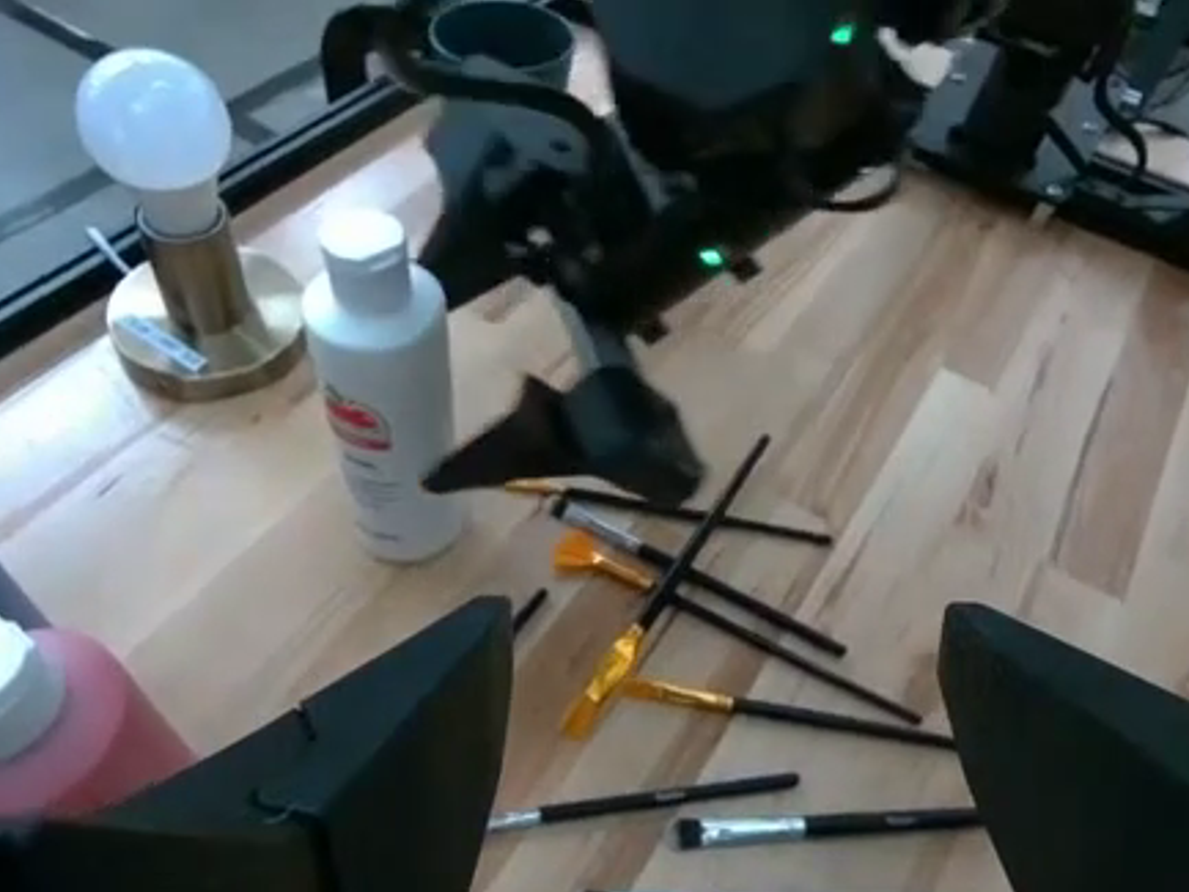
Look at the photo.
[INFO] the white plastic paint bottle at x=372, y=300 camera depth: 29.5 centimeters
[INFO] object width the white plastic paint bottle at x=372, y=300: 4.4 centimeters
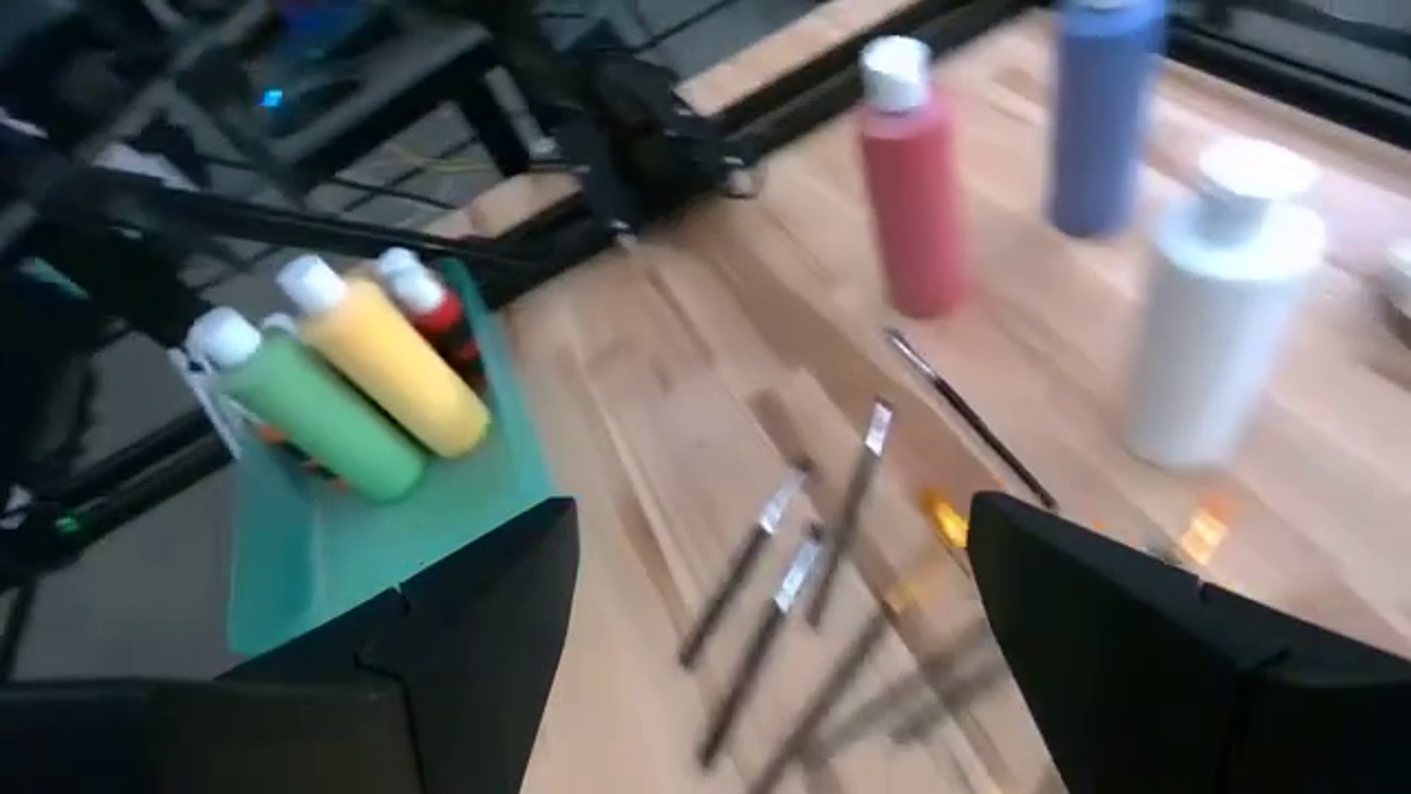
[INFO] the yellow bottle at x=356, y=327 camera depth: 41.3 centimeters
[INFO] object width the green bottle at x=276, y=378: 4.7 centimeters
